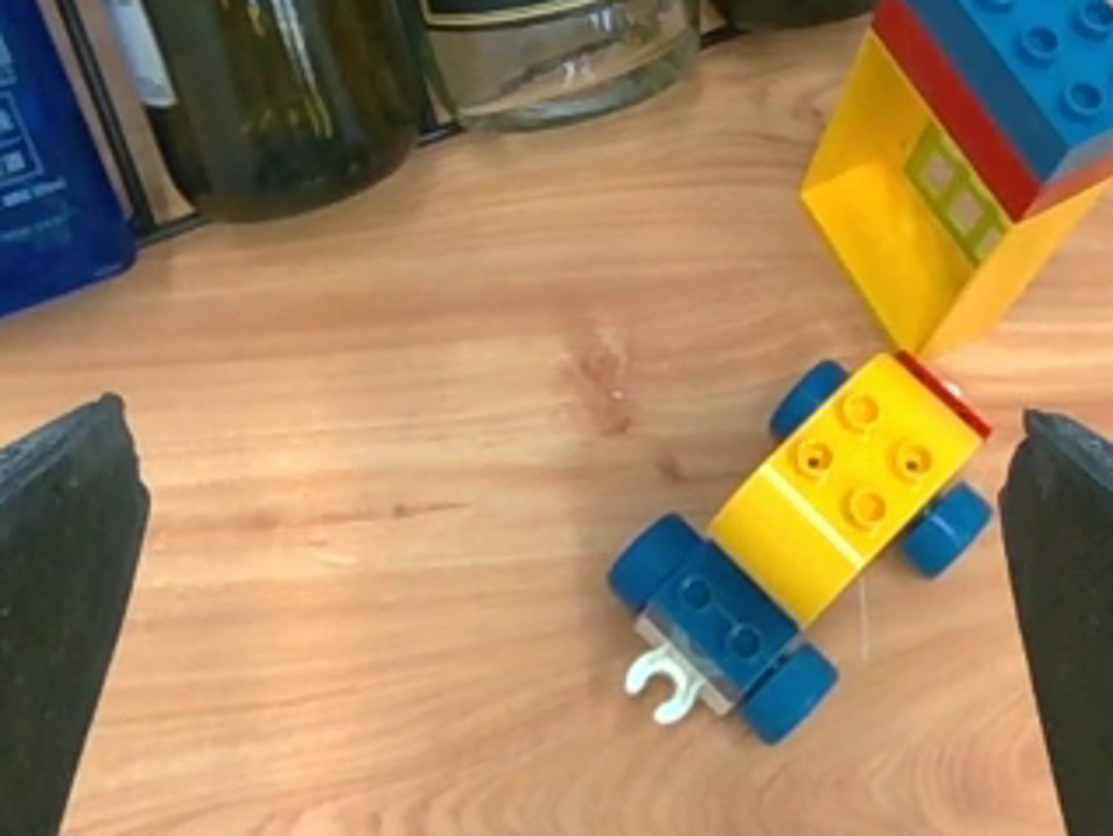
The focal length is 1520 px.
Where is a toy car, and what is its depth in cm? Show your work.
Pixel: (726, 589)
Edge pixels: (667, 680), (954, 394)
Size in pixels = √((954 − 667)² + (680 − 394)²) = 405 px
True size ≈ 10.3 cm
Distance = focal length × true size ÷ size in pixels = 1520 × 10.3 ÷ 405 = 38.7 cm
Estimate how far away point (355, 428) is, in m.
0.43
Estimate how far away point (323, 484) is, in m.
0.42
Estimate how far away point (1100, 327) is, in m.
0.46
